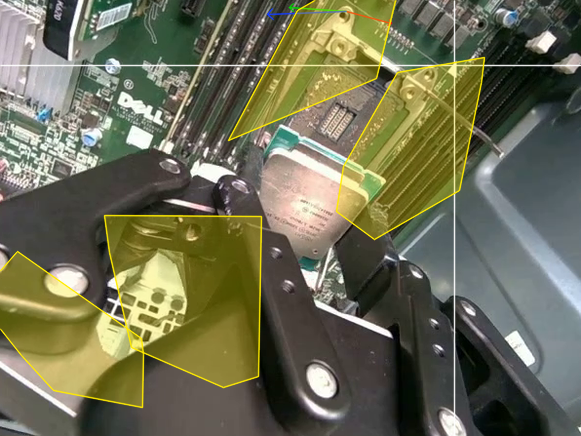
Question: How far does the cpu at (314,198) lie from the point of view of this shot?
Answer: 14.7 cm

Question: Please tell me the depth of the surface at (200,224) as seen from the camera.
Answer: 10.8 cm

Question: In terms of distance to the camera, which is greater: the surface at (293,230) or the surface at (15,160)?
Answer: The surface at (15,160)

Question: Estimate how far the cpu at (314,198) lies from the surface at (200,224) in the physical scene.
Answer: 5.2 cm

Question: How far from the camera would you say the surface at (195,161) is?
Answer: 22.5 cm

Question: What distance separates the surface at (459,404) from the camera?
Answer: 7.6 cm

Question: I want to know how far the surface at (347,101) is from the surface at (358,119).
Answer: 1.2 cm

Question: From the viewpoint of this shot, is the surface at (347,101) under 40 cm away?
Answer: Yes

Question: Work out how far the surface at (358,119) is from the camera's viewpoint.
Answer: 21.9 cm

